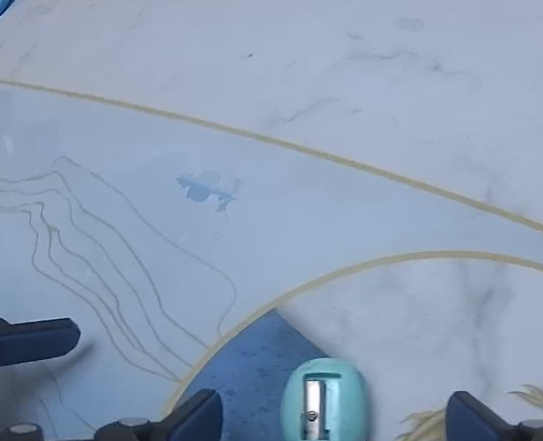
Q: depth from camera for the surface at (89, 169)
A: roughly 28.1 cm
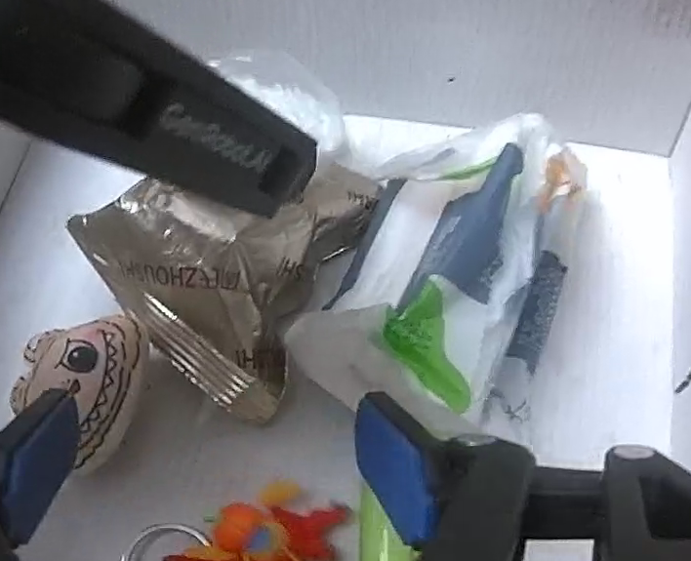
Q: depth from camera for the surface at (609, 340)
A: roughly 24.3 cm
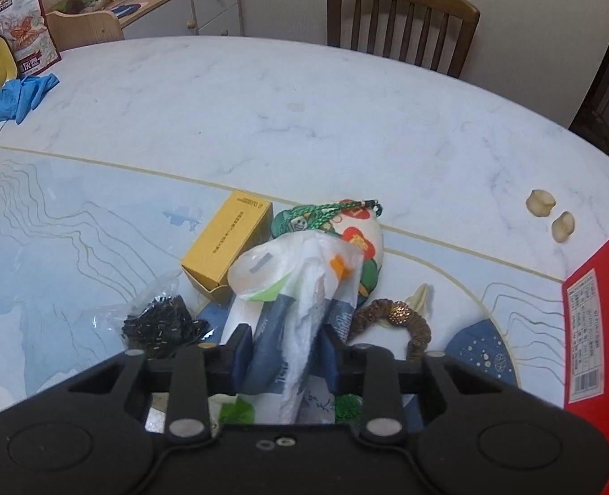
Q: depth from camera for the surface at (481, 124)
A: roughly 35.1 cm
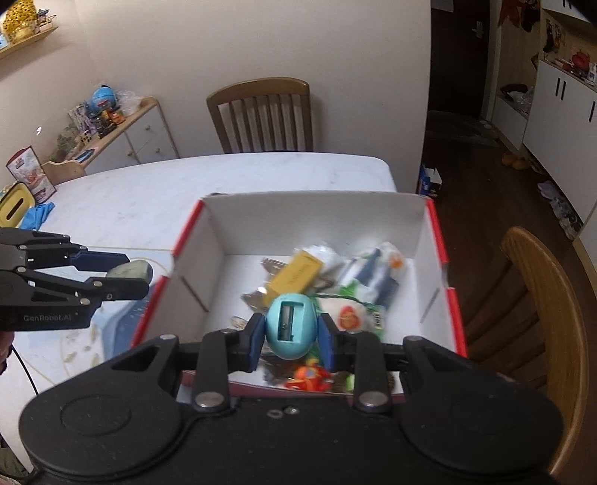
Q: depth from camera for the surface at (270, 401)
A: roughly 5.7 cm
